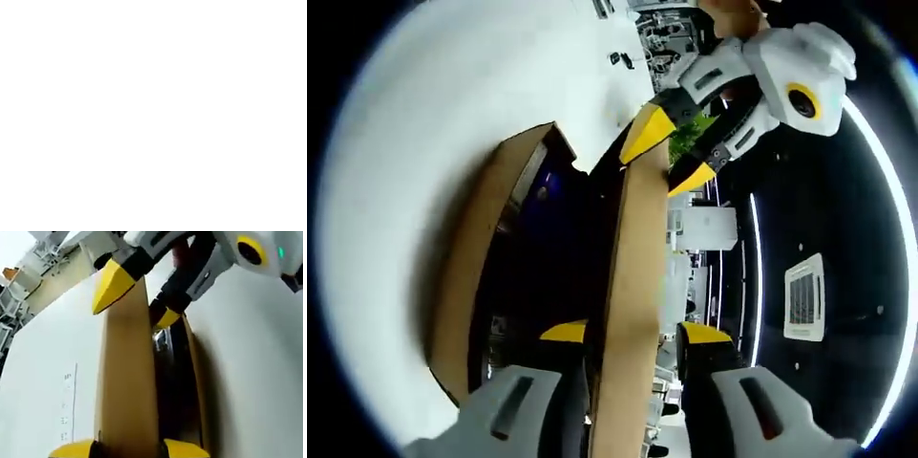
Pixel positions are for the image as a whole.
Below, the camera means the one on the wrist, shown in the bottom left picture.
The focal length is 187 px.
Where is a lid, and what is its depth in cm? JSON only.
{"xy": [127, 411], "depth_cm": 12.3}
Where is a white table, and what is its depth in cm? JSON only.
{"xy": [271, 411], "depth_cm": 21.2}
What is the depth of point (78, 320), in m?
0.621
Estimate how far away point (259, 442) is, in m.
0.203
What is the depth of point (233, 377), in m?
0.273
